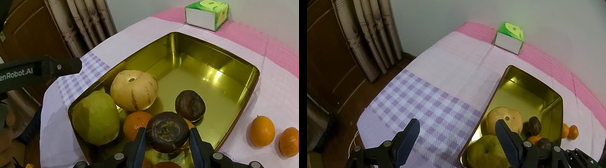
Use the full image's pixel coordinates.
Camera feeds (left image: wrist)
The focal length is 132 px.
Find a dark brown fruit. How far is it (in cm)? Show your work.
Position in the image: (191, 105)
Edges: (177, 95), (203, 116)
Size in the image = sqrt((203 - 177)^2 + (116 - 95)^2) = 33 px
True size: about 4.2 cm
Distance = focal length * true size / size in the image = 132 * 4.2 / 33 = 16.8 cm
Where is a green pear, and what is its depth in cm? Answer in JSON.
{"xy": [95, 117], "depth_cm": 13.2}
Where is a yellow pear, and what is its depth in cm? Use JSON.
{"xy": [134, 90], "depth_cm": 15.4}
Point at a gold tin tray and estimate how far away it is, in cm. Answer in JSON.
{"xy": [243, 65], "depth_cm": 17.3}
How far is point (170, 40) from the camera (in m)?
0.237
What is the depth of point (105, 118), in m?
0.140
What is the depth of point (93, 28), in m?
0.821
